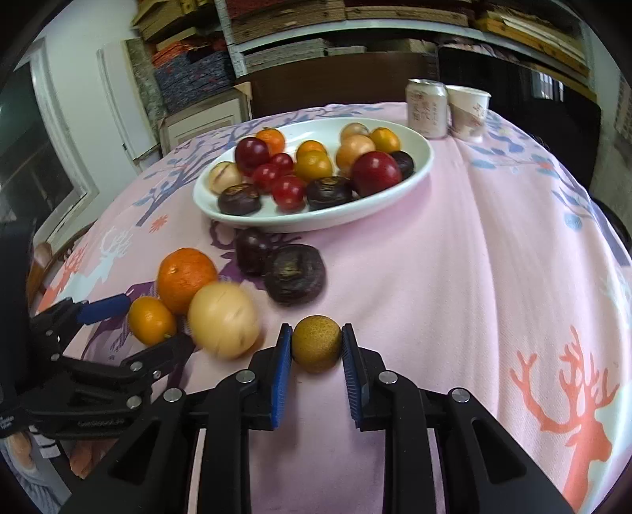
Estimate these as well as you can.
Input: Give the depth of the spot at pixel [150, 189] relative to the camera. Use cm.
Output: 36.9
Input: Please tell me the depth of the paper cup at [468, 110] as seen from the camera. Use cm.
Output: 24.7
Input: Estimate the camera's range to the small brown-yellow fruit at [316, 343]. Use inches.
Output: 4.4
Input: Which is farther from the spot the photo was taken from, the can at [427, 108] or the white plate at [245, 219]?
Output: can
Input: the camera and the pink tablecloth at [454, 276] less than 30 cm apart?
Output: yes
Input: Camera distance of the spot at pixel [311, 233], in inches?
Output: 7.7
